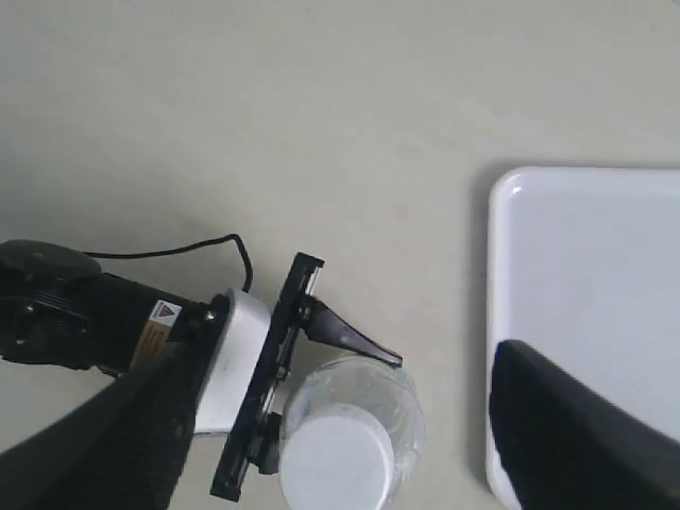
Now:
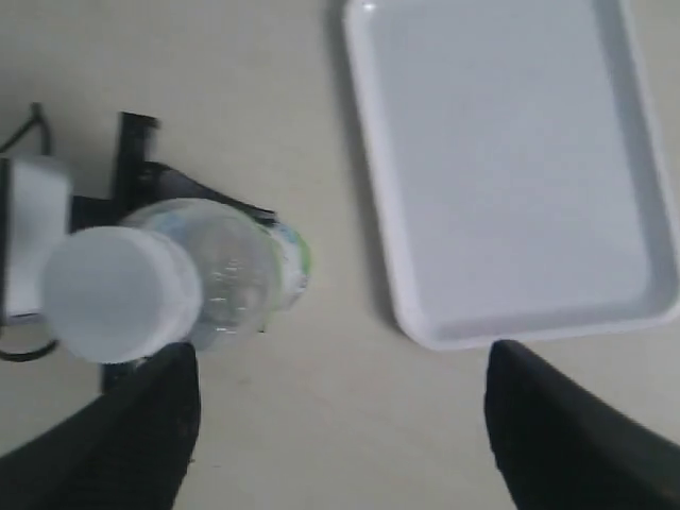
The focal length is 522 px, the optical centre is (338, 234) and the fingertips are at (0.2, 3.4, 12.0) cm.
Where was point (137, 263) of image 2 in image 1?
[369, 446]
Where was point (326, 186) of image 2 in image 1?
[442, 335]
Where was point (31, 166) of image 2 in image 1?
[245, 308]
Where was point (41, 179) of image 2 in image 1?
[252, 320]
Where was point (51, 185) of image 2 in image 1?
[259, 327]
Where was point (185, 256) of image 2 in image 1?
[385, 433]
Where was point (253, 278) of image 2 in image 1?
[409, 444]
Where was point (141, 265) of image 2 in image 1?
[372, 448]
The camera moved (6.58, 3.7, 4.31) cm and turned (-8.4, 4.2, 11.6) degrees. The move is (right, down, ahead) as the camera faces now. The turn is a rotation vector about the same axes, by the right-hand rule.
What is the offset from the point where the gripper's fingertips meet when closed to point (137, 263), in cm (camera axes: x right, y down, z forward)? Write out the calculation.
In image 1: (369, 446)
Lens distortion: small
With the camera's turn undone = (369, 446) rotated by (8.4, -4.2, -11.6) degrees = (363, 355)
Parallax in x = 363 − 137 = 226 px
Pixels from centre = 363 − 338 = 25 px
Depth = (focal length × move right − pixels from centre × move ahead) ÷ parallax = (522 × 6.58 − 25 × 4.31) ÷ 226 = (3434.76 − 107.75) ÷ 226 = 3327.01 ÷ 226 = 14.7 cm
Right of the camera = (x − centre x) × depth ÷ focal length = (137 − 338) × 14.7 ÷ 522 = -5.7 cm
Down from the camera = (y − centre y) × depth ÷ focal length = (263 − 234) × 14.7 ÷ 522 = 0.8 cm
Offset = (right, down, depth) − fingertips = (-5.7, 0.8, 14.7) − (0.2, 3.4, 12.0) = (-5.9, -2.6, 2.7) cm
Is that point where the fingertips would close? no
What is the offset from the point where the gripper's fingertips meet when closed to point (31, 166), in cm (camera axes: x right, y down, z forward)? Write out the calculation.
In image 1: (245, 308)
Lens distortion: small
With the camera's turn undone = (245, 308) rotated by (8.4, -4.2, -11.6) degrees = (216, 253)
Parallax in x = 216 − 31 = 185 px
Pixels from centre = 216 − 338 = -122 px
Depth = (focal length × move right − pixels from centre × move ahead) ÷ parallax = (522 × 6.58 − (-122) × 4.31) ÷ 185 = (3434.76 − (-525.82)) ÷ 185 = 3960.58 ÷ 185 = 21.4 cm
Right of the camera ≈ -12.4 cm
Down from the camera ≈ -2.7 cm
Offset = (right, down, depth) − fingertips = (-12.4, -2.7, 21.4) − (0.2, 3.4, 12.0) = (-12.6, -6.1, 9.4) cm
Is that point where the fingertips would close? no
